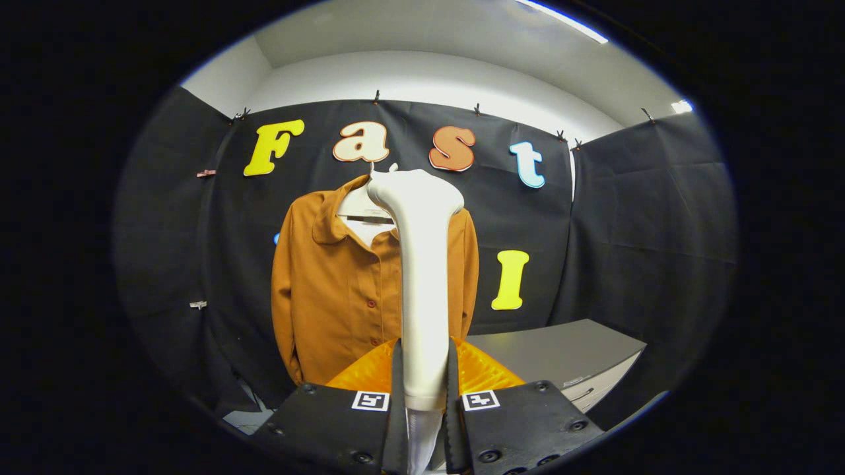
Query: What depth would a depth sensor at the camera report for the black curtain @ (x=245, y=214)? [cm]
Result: About 66.9 cm
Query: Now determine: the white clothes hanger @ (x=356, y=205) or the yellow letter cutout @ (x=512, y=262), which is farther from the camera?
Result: The yellow letter cutout
